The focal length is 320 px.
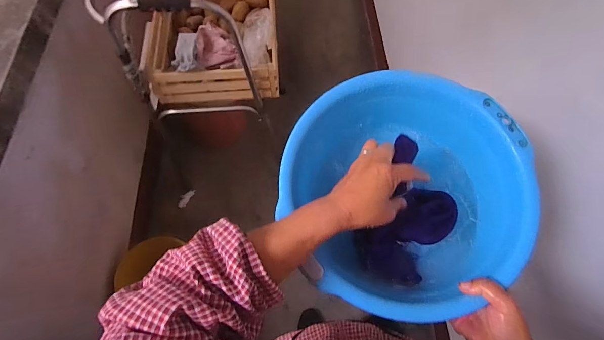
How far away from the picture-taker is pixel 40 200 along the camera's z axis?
2.824ft

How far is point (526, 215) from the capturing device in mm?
390

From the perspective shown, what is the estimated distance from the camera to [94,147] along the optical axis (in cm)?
108.4

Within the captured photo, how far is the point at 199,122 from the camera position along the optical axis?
1.478m

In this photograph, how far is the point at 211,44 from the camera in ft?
3.026

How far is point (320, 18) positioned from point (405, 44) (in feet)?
2.638

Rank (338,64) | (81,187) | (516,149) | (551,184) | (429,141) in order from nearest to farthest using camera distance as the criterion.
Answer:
(516,149) → (429,141) → (551,184) → (81,187) → (338,64)

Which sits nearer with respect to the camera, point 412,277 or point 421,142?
point 412,277

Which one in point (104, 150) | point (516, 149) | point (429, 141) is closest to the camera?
point (516, 149)

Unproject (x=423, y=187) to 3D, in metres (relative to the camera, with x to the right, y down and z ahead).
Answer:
(0.194, 0.028, 0.496)

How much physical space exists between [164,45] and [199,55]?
243mm

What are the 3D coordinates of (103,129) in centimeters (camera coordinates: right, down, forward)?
(-66.4, -13.6, 113.0)

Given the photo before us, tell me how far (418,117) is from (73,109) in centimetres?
100.2

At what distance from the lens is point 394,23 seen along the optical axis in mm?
1449

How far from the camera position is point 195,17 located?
1.150 m

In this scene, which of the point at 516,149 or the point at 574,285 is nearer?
the point at 516,149

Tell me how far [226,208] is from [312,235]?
1324 millimetres

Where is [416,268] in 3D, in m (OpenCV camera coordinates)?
(0.164, 0.141, 0.444)

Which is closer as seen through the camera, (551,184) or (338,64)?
(551,184)

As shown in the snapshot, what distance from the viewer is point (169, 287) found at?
0.927 ft

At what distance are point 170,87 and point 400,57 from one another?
0.961 m

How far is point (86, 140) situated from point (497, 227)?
1139 mm

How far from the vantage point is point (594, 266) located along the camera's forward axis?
499 mm
